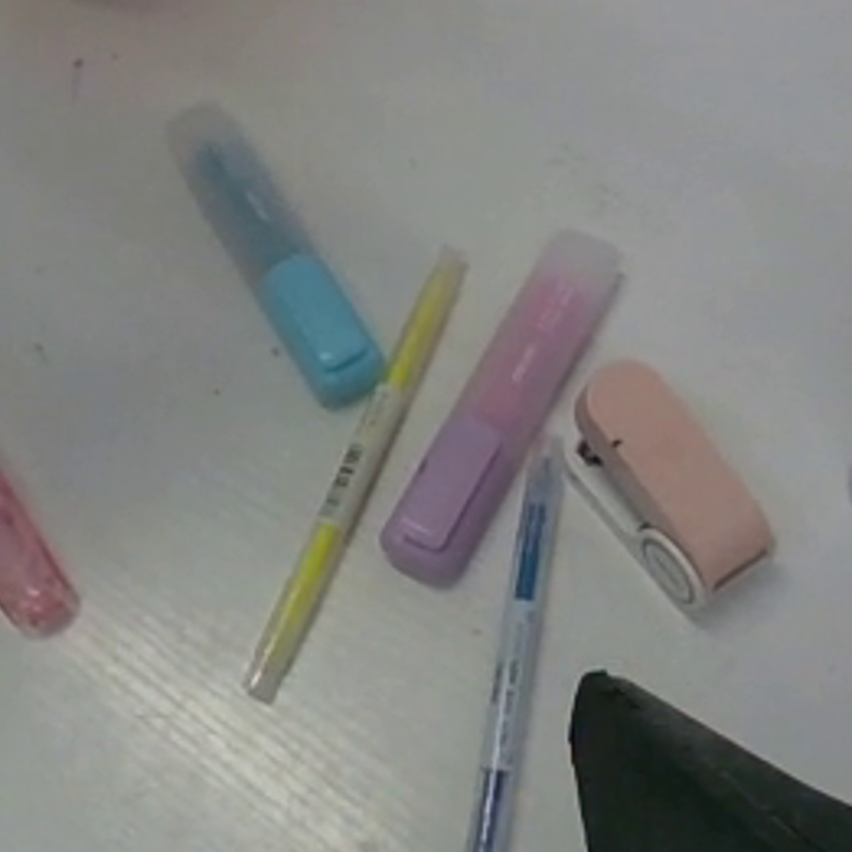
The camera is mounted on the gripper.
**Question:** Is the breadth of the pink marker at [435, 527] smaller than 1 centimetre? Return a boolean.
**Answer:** False

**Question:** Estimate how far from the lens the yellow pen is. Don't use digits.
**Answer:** Thirty-seven centimetres

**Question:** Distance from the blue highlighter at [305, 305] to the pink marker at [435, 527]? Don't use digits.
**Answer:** Eight centimetres

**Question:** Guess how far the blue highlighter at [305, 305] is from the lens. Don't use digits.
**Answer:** Thirty-nine centimetres

